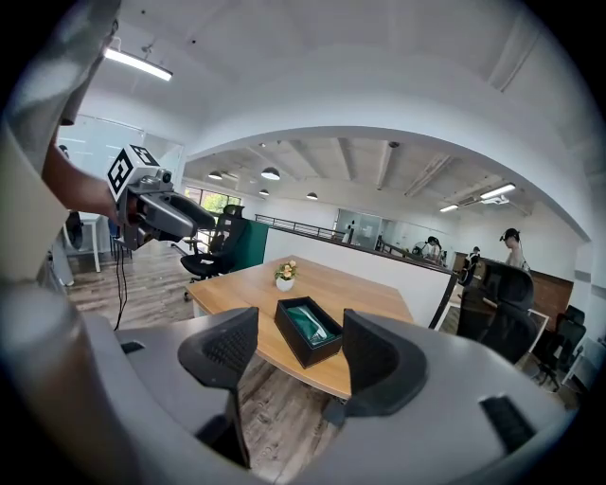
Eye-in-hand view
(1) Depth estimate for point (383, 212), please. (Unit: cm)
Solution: About 545.7 cm from the camera.
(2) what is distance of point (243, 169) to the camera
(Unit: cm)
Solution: That's 587.7 cm.
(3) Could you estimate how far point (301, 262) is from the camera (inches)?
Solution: That's 49.6 in.
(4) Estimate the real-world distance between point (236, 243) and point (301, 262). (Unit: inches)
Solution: I'd say 36.9 in.
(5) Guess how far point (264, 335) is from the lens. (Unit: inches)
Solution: Point (264, 335) sits about 15.6 in away.
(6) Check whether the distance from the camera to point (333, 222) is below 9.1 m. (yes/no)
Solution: Yes.
